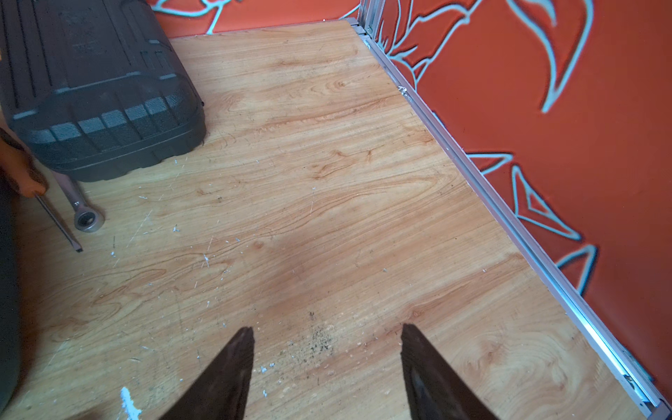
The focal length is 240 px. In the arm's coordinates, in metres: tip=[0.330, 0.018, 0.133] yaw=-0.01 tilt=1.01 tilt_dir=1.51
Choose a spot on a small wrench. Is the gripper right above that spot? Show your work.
Small wrench: pixel (89, 219)
Where the gripper would land: (318, 348)
Error right in the picture ≈ -0.217 m
Error up in the picture ≈ 0.094 m
Picture right, in the arm's axes = (cos(yaw), sin(yaw)) = (cos(-0.01), sin(-0.01)) = (1.000, -0.010)
Picture up, in the arm's axes = (-sin(yaw), cos(yaw)) = (0.010, 1.000)
Move = error right × picture right + error up × picture up = -0.217 × (1.000, -0.010) + 0.094 × (0.010, 1.000) = (-0.216, 0.096) m
Target = tip + move = (0.330, 0.018) + (-0.216, 0.096) = (0.114, 0.114) m
Distance to move = √((-0.216)² + 0.096²) = 0.236 m
Lined up (within 0.02 m)? 0.236 ≥ 0.02, so no
